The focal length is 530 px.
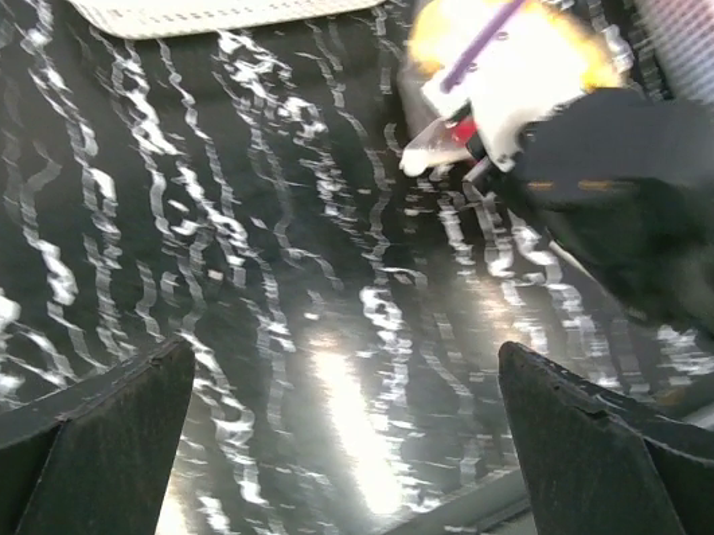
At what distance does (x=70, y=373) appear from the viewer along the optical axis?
0.41 meters

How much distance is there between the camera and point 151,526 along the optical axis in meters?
0.12

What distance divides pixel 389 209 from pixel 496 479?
269 mm

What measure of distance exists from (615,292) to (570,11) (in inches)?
17.77

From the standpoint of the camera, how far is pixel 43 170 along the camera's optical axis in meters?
0.44

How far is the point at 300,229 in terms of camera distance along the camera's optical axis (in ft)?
1.55

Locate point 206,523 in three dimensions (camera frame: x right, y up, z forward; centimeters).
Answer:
(-12.2, -20.8, 41.7)

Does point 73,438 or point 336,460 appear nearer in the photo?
point 73,438

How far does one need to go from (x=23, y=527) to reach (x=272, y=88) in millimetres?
465

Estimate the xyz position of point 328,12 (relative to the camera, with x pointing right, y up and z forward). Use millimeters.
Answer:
(-27, 242, 503)

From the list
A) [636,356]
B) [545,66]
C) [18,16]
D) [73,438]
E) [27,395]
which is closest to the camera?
[73,438]

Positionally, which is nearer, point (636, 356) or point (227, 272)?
point (227, 272)

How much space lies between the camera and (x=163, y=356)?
0.12 meters

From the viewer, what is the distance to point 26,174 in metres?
0.43

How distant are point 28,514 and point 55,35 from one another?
0.50m

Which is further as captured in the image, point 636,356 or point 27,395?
point 636,356

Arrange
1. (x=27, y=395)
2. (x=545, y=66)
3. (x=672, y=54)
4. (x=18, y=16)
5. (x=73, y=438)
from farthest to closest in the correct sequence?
(x=672, y=54)
(x=18, y=16)
(x=27, y=395)
(x=545, y=66)
(x=73, y=438)

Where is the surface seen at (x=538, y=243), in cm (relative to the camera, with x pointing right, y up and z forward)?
(18.0, 2.3, 52.2)

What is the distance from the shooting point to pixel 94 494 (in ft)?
0.30

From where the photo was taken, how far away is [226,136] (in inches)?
18.61

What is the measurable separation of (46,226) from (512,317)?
0.42m

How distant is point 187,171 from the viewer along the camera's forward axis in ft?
1.51

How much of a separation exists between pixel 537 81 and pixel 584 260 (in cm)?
9.7
